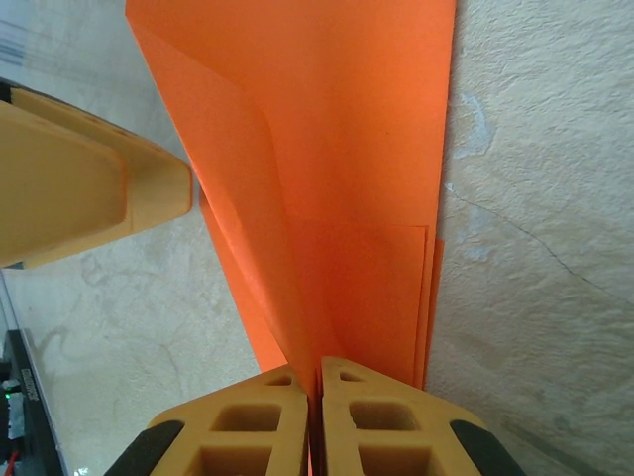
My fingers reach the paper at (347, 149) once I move 7 millimetres to the right, 48 millimetres up and 29 millimetres forward.
